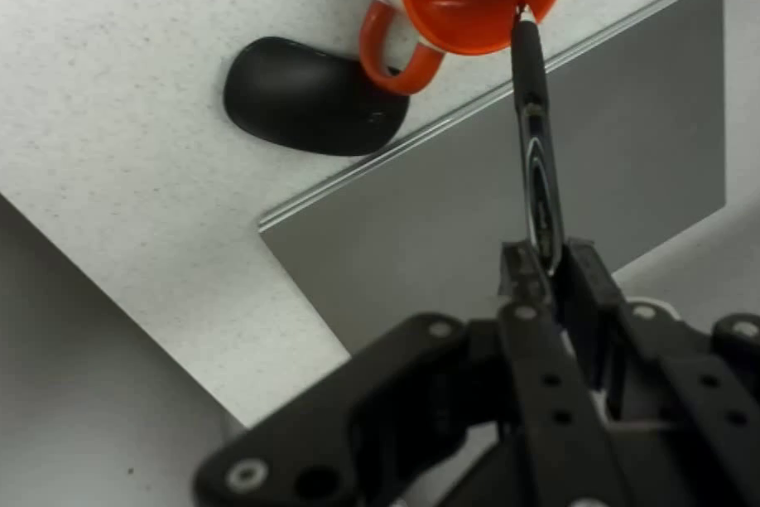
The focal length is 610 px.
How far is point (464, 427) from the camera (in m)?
0.124
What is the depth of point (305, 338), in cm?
48.3
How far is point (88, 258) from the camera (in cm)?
37.5
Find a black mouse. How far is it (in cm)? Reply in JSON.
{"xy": [305, 102], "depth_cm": 34.7}
